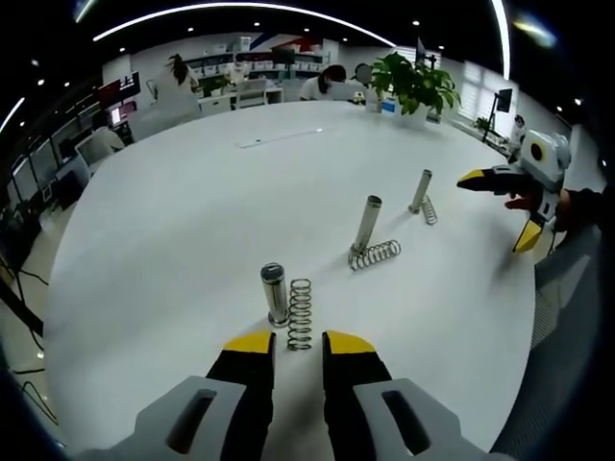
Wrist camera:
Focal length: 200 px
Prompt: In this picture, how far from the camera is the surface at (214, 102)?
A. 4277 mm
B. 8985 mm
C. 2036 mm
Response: C. 2036 mm

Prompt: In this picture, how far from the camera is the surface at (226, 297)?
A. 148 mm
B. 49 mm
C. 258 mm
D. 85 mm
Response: A. 148 mm

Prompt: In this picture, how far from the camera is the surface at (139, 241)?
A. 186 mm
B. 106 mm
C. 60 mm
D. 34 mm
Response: A. 186 mm

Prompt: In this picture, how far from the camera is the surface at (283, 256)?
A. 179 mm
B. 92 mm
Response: A. 179 mm

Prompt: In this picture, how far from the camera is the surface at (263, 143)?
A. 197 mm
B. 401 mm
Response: B. 401 mm

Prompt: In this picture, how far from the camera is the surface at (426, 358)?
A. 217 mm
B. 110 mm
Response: B. 110 mm

